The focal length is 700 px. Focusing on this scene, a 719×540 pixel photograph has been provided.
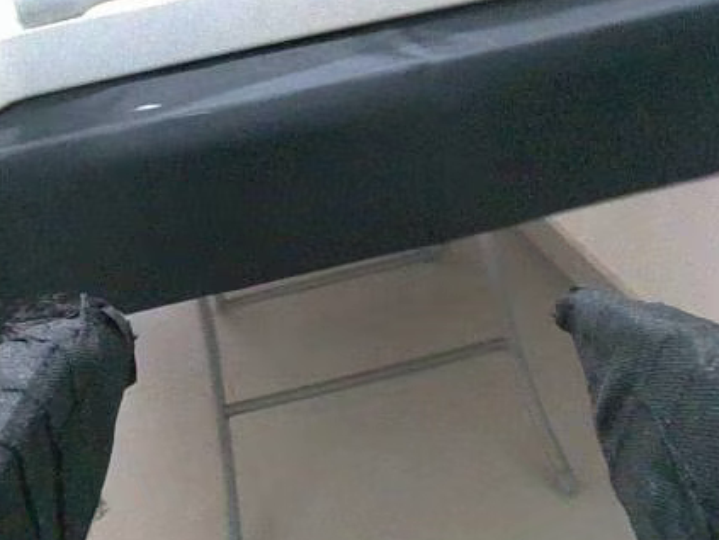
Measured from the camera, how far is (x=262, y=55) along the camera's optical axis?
13.96 inches

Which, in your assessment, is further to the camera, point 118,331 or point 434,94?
point 434,94

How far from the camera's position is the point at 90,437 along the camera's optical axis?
8.1cm

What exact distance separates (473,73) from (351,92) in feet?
0.199

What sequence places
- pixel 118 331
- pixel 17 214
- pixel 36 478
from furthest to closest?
pixel 17 214
pixel 118 331
pixel 36 478

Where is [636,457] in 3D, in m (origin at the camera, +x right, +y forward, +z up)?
(0.034, 0.087, -0.023)

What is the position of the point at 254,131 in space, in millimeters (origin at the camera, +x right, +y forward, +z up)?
(-51, 324, 66)

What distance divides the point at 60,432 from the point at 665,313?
0.242ft

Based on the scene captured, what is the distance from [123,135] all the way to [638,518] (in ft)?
0.940

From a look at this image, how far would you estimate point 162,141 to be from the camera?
318mm

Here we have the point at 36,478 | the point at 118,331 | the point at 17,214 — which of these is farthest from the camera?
the point at 17,214

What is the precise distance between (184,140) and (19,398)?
0.872ft

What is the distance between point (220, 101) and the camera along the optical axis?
1.053 ft

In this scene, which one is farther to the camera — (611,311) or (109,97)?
(109,97)

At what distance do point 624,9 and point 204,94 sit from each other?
21.8 cm

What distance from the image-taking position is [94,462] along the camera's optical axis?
8.2 centimetres

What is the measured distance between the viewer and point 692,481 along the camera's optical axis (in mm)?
76

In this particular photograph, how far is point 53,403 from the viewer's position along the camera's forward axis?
7.2 cm

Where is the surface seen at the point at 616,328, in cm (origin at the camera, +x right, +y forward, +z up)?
(3.4, 9.4, -0.8)

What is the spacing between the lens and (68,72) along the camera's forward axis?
0.343 metres

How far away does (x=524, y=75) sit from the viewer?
13.57 inches

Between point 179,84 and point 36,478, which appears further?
point 179,84
